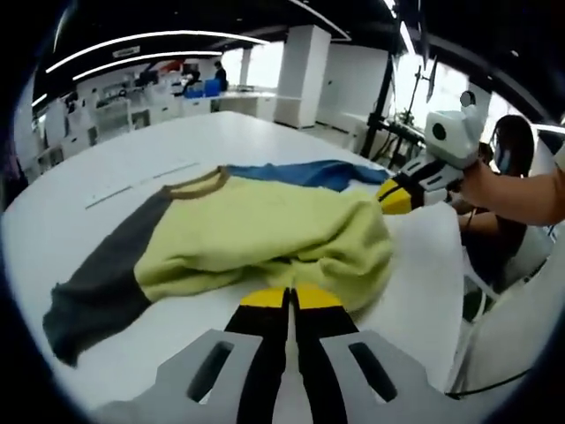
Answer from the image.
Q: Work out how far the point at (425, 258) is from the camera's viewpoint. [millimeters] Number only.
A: 239
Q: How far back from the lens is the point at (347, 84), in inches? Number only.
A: 147.2
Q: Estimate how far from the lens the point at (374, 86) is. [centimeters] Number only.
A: 337.8
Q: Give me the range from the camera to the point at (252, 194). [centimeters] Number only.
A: 29.7
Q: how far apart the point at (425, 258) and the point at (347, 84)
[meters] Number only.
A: 4.867
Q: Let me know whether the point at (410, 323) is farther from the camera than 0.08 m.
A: Yes
